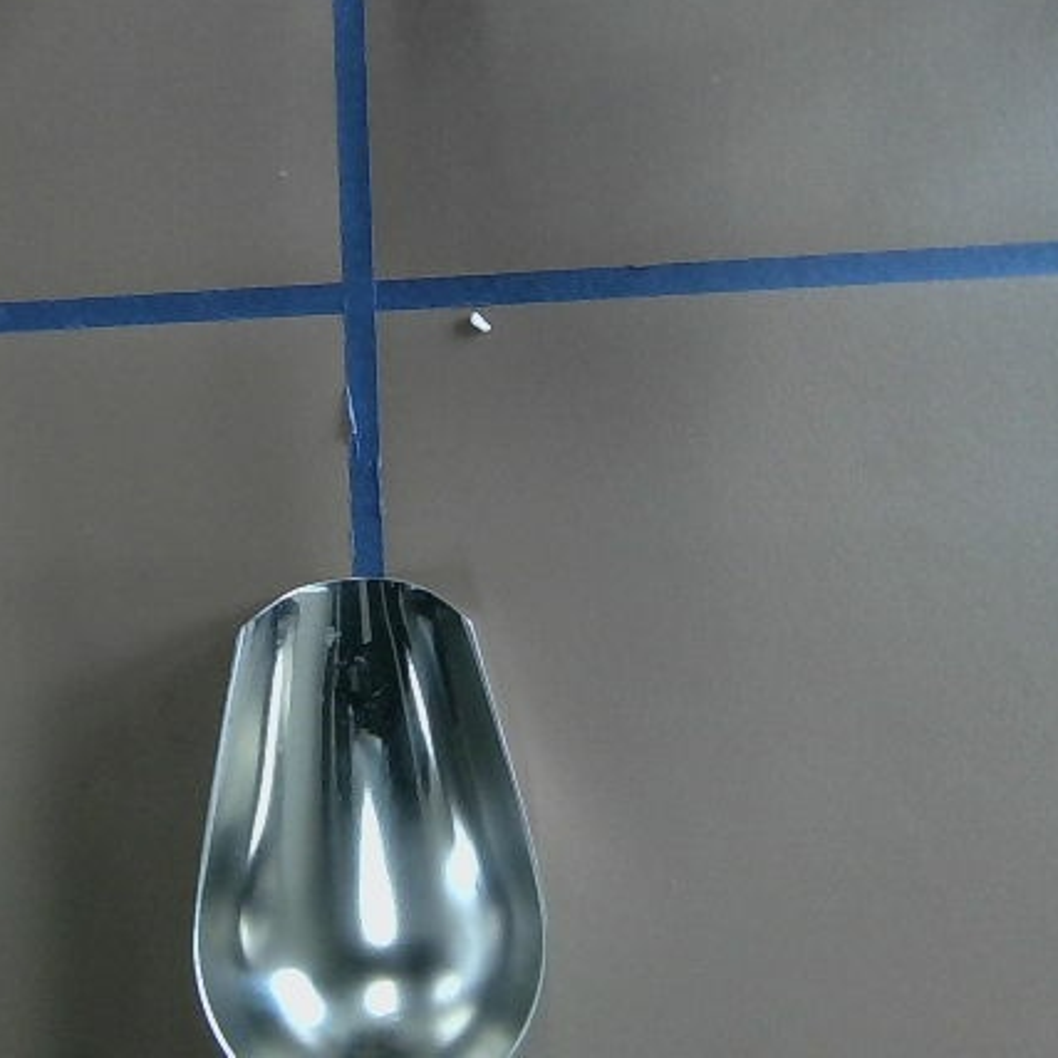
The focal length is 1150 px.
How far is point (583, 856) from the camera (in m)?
0.353
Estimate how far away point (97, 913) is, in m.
0.362
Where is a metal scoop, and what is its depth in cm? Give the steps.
Pixel: (367, 903)
Edges: (209, 818), (524, 818)
Apparent size = 524 - 209 = 315 px
Real size ≈ 9.1 cm
Depth = focal length · real size / apparent size = 1150 · 9.1 / 315 = 33.2 cm
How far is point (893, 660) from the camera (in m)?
0.349
